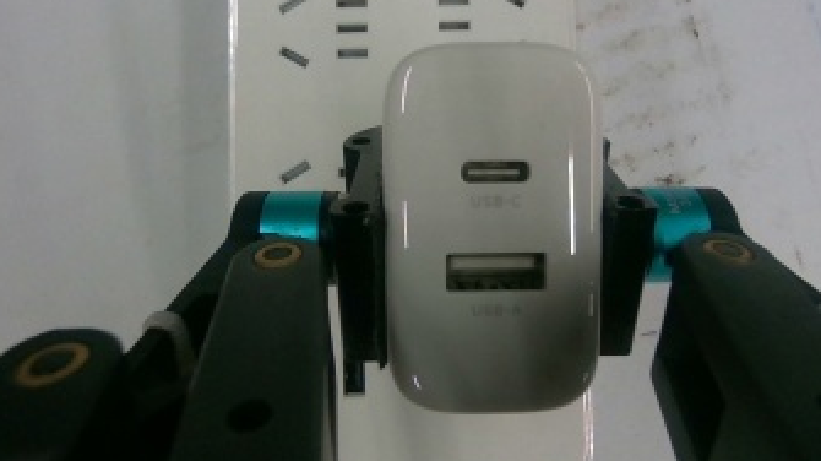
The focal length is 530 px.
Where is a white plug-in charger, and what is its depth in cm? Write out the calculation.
Location: (491, 148)
Edge pixels: (492, 45), (492, 410)
Size in the image = 410 − 45 = 365 px
Physical size ≈ 6.1 cm
Depth = focal length × physical size / size in the image = 530 × 6.1 / 365 = 8.9 cm
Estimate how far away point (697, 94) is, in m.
0.163
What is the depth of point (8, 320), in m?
0.155
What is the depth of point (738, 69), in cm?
16.4
